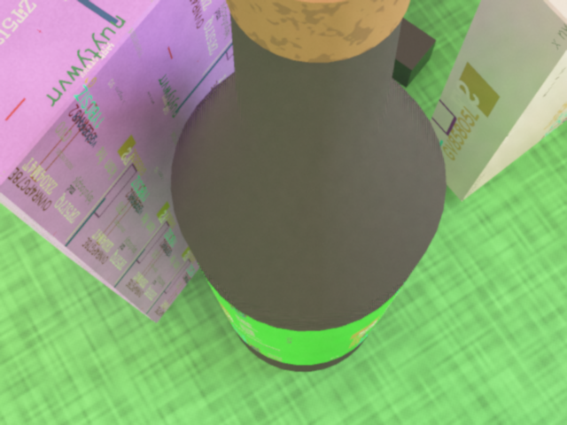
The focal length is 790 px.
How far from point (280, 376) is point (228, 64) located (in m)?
0.179

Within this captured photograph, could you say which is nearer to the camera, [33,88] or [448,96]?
[33,88]

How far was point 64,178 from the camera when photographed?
209 mm

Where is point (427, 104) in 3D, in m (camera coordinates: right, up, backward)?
(0.077, 0.058, -0.424)

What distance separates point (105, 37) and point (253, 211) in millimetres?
57

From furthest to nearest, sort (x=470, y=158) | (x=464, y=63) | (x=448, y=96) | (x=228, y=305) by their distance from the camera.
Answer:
(x=470, y=158) → (x=448, y=96) → (x=464, y=63) → (x=228, y=305)

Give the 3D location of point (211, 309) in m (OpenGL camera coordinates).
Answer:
(-0.036, -0.049, -0.395)

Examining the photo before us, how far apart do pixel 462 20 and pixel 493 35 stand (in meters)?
0.165

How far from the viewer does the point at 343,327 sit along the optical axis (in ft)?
0.800

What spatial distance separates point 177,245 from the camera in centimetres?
34.2

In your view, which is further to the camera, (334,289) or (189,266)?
(189,266)

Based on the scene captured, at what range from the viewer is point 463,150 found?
365 mm

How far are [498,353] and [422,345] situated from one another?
0.122ft

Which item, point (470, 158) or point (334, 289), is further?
point (470, 158)

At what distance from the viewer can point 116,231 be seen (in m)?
0.267

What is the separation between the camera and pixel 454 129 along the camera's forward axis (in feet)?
1.182

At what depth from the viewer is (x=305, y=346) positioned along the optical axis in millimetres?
281

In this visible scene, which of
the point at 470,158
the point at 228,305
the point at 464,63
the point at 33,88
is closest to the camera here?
the point at 33,88

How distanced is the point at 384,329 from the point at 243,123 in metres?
0.247

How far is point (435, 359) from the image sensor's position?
38.7 cm

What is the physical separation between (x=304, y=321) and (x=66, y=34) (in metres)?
0.099

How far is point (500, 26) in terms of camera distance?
10.75 inches

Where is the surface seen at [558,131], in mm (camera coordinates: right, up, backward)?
(146, 43, -419)
